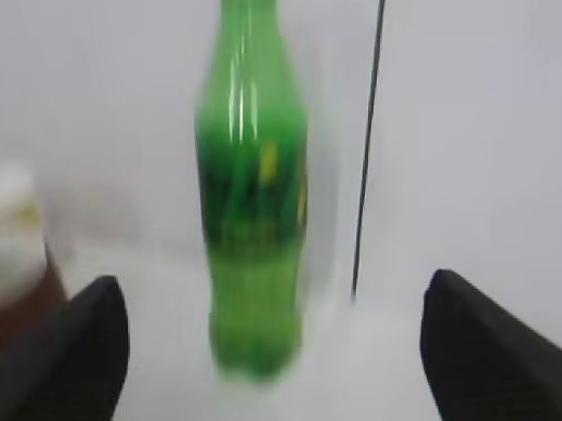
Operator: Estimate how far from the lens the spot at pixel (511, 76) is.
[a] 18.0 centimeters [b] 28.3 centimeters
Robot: b
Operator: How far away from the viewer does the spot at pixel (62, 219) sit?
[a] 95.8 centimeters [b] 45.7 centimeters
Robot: b
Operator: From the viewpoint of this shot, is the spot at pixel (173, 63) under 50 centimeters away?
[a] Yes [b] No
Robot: a
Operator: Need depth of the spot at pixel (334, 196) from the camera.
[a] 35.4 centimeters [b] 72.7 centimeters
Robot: a
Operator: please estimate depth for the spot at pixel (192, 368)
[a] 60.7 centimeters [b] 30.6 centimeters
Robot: b
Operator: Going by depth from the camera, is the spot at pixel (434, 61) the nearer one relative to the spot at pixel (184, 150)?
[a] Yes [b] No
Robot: a
